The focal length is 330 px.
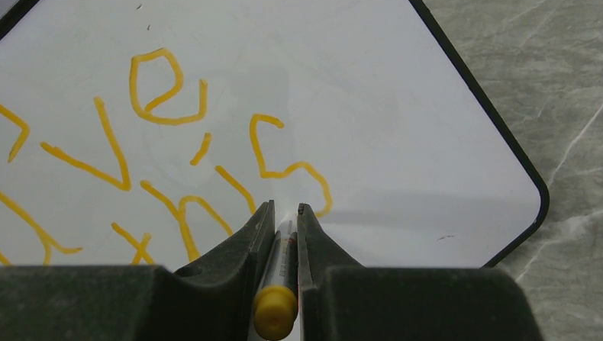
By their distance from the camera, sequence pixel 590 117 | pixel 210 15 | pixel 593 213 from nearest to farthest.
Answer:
pixel 210 15
pixel 593 213
pixel 590 117

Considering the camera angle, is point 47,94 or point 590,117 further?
point 590,117

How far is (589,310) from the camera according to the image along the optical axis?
21.1 centimetres

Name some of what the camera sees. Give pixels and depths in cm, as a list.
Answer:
- marker (279,294): 7.6 cm

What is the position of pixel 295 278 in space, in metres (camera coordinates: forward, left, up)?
(0.089, 0.002, -0.029)

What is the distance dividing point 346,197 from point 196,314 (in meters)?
0.155

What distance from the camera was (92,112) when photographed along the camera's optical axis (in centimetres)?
17.1

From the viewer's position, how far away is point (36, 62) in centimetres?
16.3

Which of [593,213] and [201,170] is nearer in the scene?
[201,170]

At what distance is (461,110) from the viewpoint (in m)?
0.190

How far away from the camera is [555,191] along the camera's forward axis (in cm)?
24.3

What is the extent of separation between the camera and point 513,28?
0.997 ft

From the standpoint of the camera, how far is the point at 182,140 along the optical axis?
0.179m

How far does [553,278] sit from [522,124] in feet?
0.394

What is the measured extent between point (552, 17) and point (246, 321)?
36.3 cm

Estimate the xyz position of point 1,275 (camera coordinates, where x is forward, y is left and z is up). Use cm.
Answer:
(3.4, 3.1, -1.1)

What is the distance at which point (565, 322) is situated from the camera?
0.214 m
